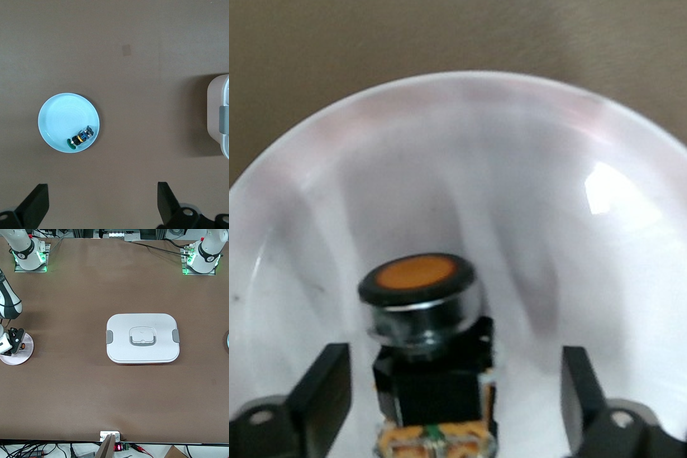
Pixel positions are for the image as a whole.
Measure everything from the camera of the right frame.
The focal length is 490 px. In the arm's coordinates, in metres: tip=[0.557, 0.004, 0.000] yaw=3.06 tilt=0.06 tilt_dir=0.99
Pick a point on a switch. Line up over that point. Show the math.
Switch: pixel (424, 303)
Going straight down, the gripper lands at: (459, 368)
Error right in the image ≈ -0.007 m
Error up in the image ≈ 0.034 m
Image right, in the arm's axes = (cos(yaw), sin(yaw)) = (cos(3.06), sin(3.06)) = (-0.997, 0.082)
Image up, in the arm's axes = (-sin(yaw), cos(yaw)) = (-0.082, -0.997)
Move = error right · image right + error up · image up = -0.007 · (-0.997, 0.082) + 0.034 · (-0.082, -0.997) = (0.004, -0.034) m
New position = tip + move = (0.557, 0.004) + (0.004, -0.034) = (0.561, -0.030) m
Length of the move = √(0.004² + (-0.034)²) = 0.034 m
Lined up to begin with (within 0.02 m)? 0.034 ≥ 0.02, so no
